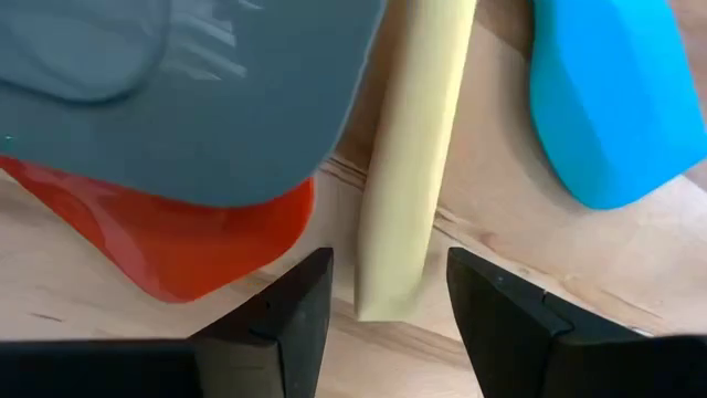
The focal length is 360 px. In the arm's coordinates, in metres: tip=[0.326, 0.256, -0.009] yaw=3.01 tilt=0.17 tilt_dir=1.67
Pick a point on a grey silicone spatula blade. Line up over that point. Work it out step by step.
Grey silicone spatula blade: pixel (189, 88)
Going straight down, the gripper lands at: (394, 260)
Gap right in the picture ≈ -0.039 m
Gap up in the picture ≈ 0.057 m
Picture right, in the arm's axes = (cos(yaw), sin(yaw)) = (cos(3.01), sin(3.01)) = (-0.991, 0.131)
Picture up, in the arm's axes = (-sin(yaw), cos(yaw)) = (-0.131, -0.991)
Move = gap right × picture right + gap up × picture up = -0.039 × (-0.991, 0.131) + 0.057 × (-0.131, -0.991) = (0.031, -0.062) m
Goal = tip + move = (0.326, 0.256) + (0.031, -0.062) = (0.357, 0.194) m
Length of the move = √(0.031² + (-0.062)²) = 0.069 m
Lined up to begin with (within 0.02 m)? 0.069 ≥ 0.02, so no
